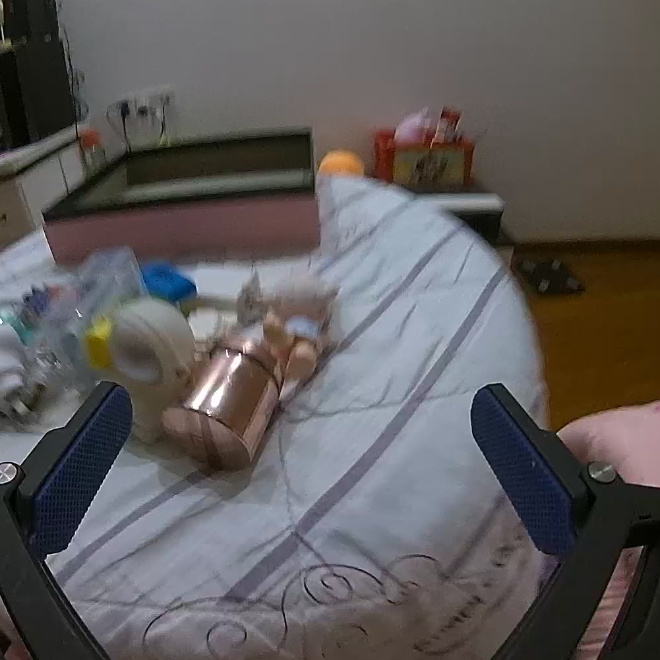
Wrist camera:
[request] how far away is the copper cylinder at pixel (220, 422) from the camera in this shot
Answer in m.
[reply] 0.165 meters, roughly.
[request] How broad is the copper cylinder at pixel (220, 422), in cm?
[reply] roughly 4.0 centimeters
